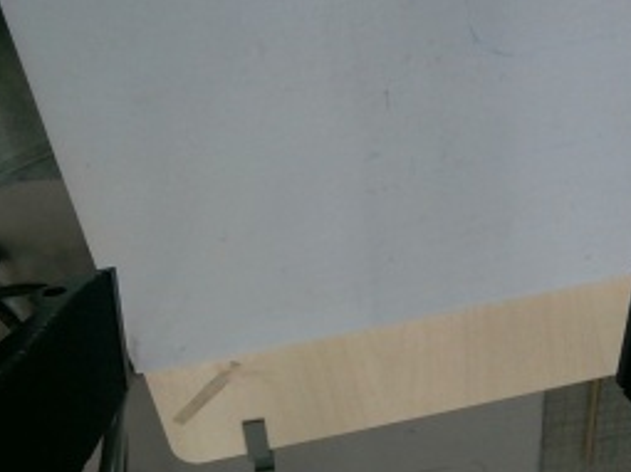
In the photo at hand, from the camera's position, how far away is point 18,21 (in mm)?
343

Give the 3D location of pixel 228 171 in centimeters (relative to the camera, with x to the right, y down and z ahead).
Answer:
(-6.3, -4.7, 39.7)

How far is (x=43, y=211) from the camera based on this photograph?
1066 mm

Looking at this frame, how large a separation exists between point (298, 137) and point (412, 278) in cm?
15.1

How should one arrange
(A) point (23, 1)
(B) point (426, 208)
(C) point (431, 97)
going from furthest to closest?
(B) point (426, 208) → (C) point (431, 97) → (A) point (23, 1)

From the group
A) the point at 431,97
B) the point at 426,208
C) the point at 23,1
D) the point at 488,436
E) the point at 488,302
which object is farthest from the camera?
the point at 488,436

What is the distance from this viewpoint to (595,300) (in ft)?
1.597

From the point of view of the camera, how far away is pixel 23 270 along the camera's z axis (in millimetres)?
1101

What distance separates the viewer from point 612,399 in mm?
1366

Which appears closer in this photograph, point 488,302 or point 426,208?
point 426,208

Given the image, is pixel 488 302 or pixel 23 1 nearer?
pixel 23 1

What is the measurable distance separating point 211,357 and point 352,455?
1.030m

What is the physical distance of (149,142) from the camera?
15.02 inches

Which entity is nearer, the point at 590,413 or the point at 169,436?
the point at 169,436

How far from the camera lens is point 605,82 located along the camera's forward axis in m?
0.406

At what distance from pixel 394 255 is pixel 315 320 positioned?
0.086 meters

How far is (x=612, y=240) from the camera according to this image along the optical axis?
454 mm

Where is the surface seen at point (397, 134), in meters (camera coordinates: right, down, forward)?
(0.061, -0.075, 0.402)

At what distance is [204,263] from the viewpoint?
1.382ft

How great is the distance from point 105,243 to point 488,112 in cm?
30.4

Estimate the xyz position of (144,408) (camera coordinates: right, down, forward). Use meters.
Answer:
(-0.401, 0.408, 1.249)

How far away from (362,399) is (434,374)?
7.1 centimetres

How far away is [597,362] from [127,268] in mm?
438
